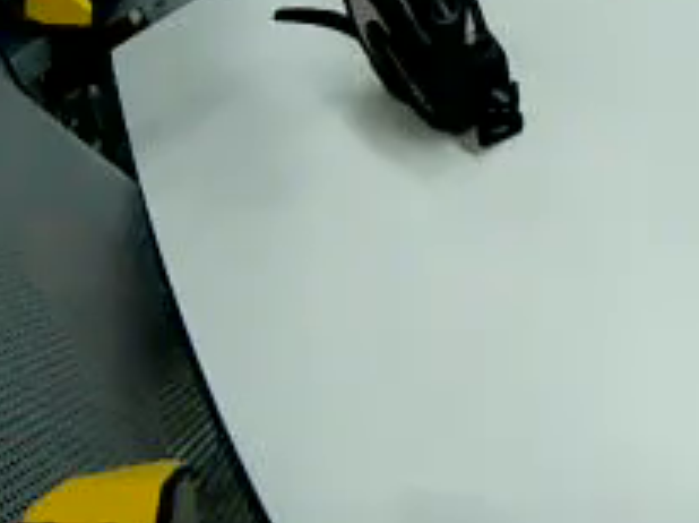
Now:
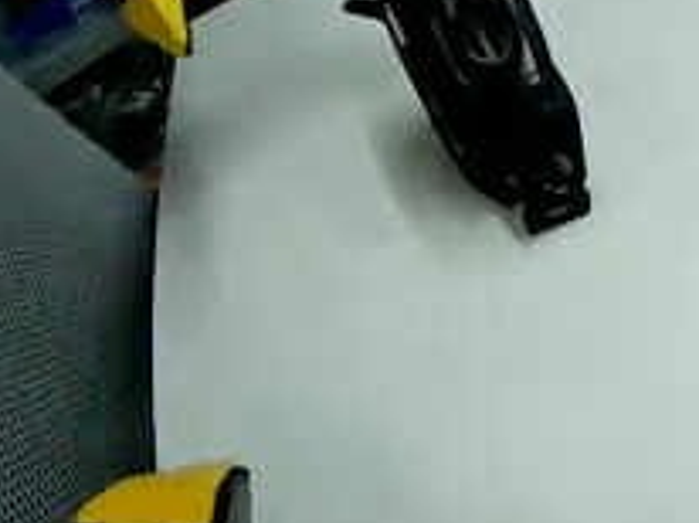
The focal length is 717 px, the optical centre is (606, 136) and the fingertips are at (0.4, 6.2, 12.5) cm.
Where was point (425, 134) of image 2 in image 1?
[377, 98]
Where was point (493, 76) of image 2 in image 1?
[448, 33]
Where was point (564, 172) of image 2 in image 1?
[501, 101]
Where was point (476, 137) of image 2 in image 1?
[434, 83]
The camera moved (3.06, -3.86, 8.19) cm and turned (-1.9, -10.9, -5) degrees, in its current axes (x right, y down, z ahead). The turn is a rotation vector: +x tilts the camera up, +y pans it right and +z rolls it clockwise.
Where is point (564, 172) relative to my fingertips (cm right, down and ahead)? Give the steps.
In image 1: (501, 101)
Lens distortion: small
Corrected for the turn = (501, 101) rotated by (1.9, 10.9, 5) degrees = (642, 74)
Parallax in y = 74 - 172 = -98 px
Pixels from centre = 74 - 136 = -62 px
Depth = (focal length · move down - pixels from centre · move ahead) / parallax = (717 · (-3.86) - (-62) · 8.19) / (-98) = (-2767.62 - (-507.78)) / (-98) = -2259.84 / (-98) = 23.1 cm
Right of the camera = (x - centre x) · depth / focal length = (564 - 606) · 23.1 / 717 = -1.4 cm
Down from the camera = (y - centre y) · depth / focal length = (172 - 136) · 23.1 / 717 = 1.2 cm
From the fingertips = (right, down, depth) - fingertips = (-1.4, 1.2, 23.1) - (0.4, 6.2, 12.5) = (-1.8, -5.0, 10.6) cm
Between the fingers? no
